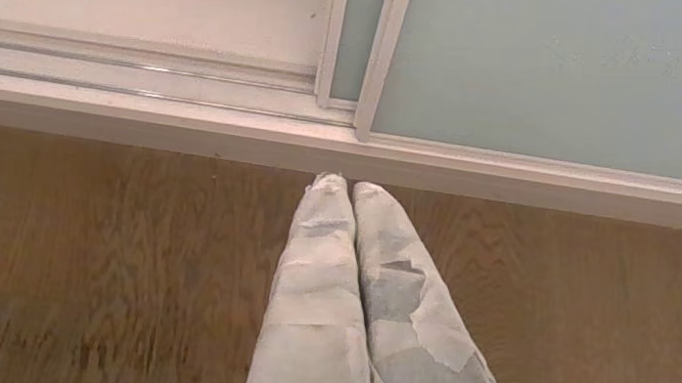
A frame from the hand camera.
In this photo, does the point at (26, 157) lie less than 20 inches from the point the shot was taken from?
No
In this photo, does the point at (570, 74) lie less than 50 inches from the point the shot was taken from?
Yes
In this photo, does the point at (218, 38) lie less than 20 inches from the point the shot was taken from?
No
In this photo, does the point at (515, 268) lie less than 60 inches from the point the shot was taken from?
Yes
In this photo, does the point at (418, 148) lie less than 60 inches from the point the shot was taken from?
Yes
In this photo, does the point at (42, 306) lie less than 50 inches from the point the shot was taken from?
Yes
